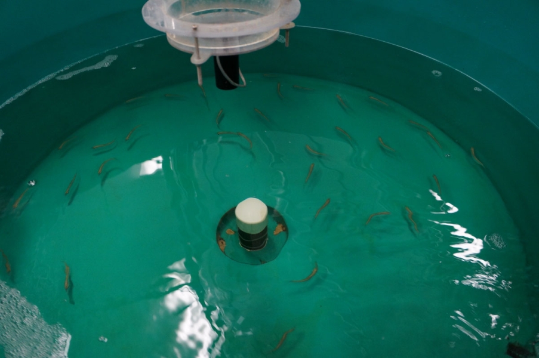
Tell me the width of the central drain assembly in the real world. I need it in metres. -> Edge to edge, the central drain assembly spans 0.2 m.
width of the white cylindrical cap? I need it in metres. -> The true width of the white cylindrical cap is 0.1 m.
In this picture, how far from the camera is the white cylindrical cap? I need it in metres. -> The camera sees the white cylindrical cap at a depth of 1.5 m.
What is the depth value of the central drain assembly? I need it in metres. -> The central drain assembly is at a depth of 1.5 m.
